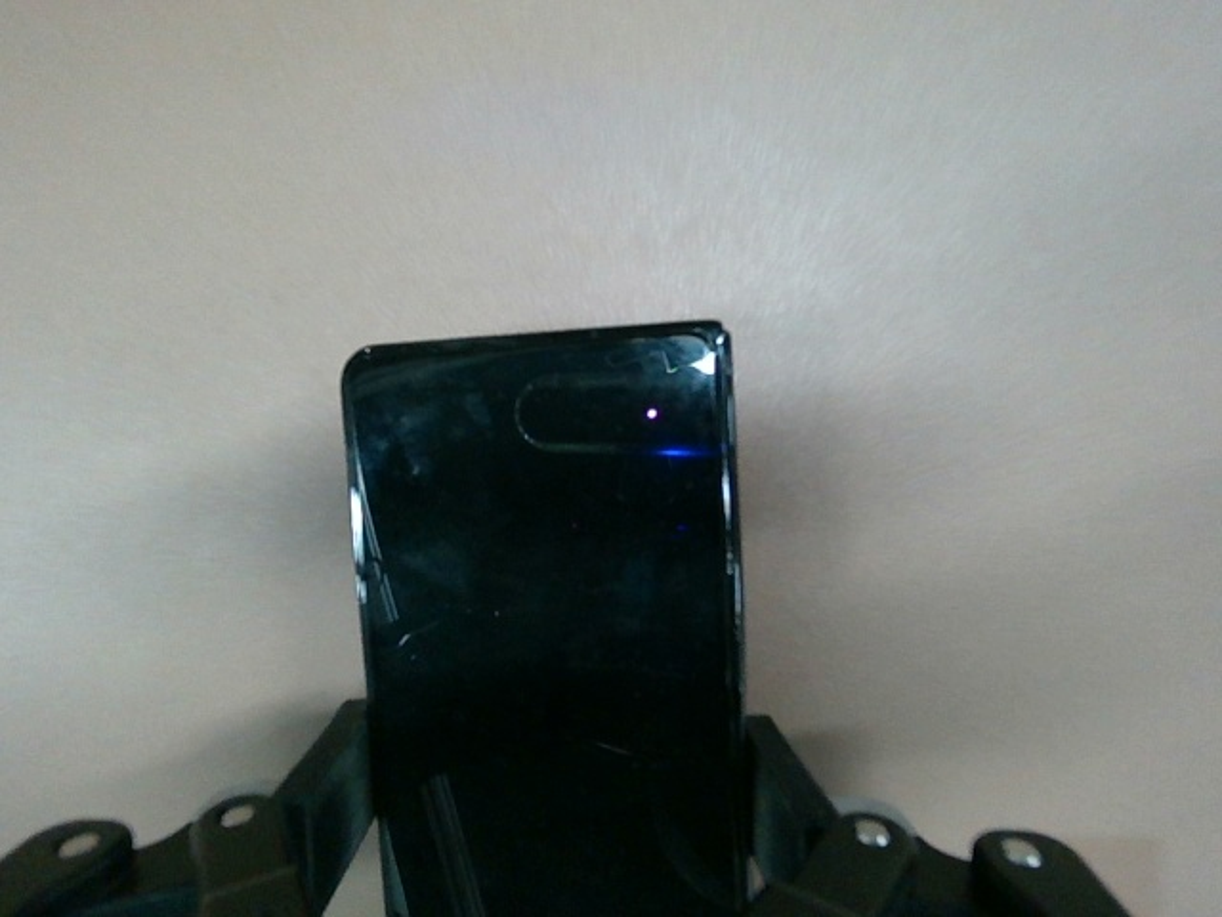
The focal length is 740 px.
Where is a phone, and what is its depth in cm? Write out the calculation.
Location: (545, 514)
Edges: (363, 639), (741, 616)
Span in the image = sqrt((741 - 363)^2 + (639 - 616)^2) = 379 px
Real span: about 6.9 cm
Depth = focal length * real span / span in the image = 740 * 6.9 / 379 = 13.5 cm
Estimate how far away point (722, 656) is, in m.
0.130
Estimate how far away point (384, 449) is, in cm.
13.1
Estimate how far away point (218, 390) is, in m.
0.162
